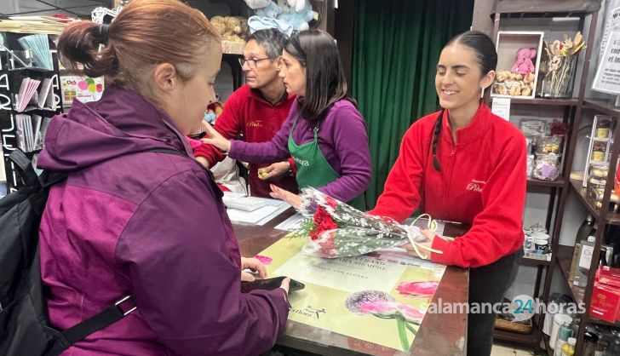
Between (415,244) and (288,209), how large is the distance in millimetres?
627

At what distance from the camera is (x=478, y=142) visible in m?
1.51

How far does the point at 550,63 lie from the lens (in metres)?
2.36

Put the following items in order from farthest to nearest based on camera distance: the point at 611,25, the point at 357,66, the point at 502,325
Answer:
the point at 357,66
the point at 502,325
the point at 611,25

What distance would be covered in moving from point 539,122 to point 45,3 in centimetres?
264

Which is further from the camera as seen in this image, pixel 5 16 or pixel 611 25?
pixel 611 25

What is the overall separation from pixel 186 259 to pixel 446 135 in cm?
114

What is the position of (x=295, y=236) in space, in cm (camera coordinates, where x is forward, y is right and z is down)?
(138, -4, 18)

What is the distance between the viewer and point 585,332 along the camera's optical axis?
2162 mm

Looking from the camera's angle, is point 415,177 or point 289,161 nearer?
point 415,177

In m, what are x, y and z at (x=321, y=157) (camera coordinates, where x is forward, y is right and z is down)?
(1.85, 0.05, -0.09)

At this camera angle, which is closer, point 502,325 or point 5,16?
point 5,16

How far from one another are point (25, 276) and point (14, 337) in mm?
107

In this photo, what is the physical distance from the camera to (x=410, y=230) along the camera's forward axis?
1.34 meters

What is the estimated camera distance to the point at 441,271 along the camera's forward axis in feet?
4.12

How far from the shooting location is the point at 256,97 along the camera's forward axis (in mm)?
2312

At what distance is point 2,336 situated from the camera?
2.56 ft

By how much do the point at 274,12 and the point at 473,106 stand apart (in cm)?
139

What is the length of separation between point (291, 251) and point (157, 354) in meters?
0.61

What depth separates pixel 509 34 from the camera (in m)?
2.36

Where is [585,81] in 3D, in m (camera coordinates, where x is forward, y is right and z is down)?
(2.22, 1.37, -0.48)

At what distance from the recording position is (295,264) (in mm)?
1269

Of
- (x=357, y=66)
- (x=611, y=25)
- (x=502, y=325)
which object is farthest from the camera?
(x=357, y=66)
